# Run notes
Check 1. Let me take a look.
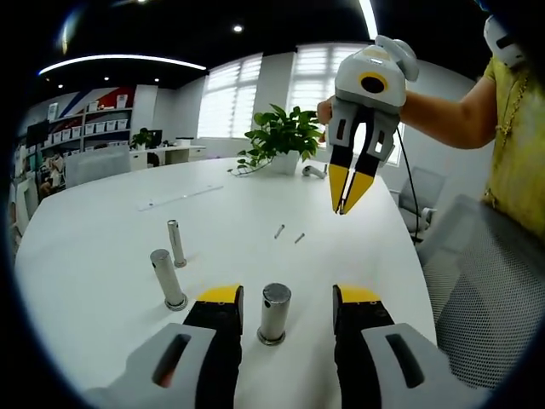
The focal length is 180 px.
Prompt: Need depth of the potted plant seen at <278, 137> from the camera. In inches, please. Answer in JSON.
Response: {"result_in": 31.1}

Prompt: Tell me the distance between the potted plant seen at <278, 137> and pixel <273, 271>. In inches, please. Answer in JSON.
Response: {"result_in": 27.4}

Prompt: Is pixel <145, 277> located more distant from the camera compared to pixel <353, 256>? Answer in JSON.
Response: {"result": false}

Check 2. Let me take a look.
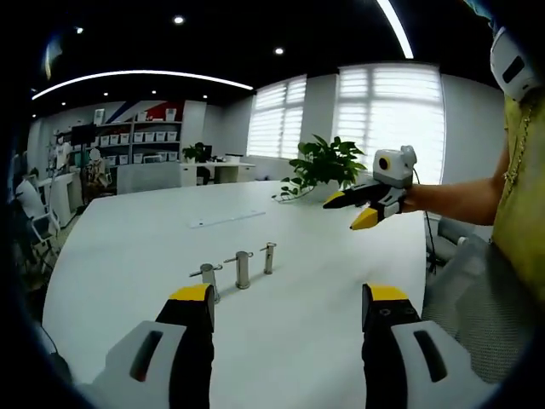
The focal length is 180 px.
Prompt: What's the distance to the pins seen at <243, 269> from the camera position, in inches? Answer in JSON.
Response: {"result_in": 10.7}

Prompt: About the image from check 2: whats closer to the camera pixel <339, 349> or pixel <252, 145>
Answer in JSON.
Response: {"result": "pixel <339, 349>"}

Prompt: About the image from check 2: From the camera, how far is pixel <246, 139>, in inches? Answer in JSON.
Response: {"result_in": 167.7}

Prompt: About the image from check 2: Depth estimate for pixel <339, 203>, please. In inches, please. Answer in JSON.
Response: {"result_in": 11.0}

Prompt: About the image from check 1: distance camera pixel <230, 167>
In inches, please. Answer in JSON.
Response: {"result_in": 36.8}

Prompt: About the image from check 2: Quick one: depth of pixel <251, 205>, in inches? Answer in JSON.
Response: {"result_in": 29.8}

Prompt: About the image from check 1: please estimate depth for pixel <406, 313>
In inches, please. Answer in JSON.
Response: {"result_in": 6.2}

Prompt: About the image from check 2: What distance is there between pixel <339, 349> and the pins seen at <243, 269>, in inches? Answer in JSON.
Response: {"result_in": 7.4}

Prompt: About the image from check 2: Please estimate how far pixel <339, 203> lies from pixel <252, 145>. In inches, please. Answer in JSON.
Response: {"result_in": 167.8}

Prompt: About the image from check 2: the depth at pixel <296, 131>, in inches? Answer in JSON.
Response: {"result_in": 125.4}

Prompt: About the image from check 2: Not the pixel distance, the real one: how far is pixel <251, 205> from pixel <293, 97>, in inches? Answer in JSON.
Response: {"result_in": 128.3}

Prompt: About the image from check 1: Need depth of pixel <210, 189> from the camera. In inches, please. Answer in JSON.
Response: {"result_in": 20.6}

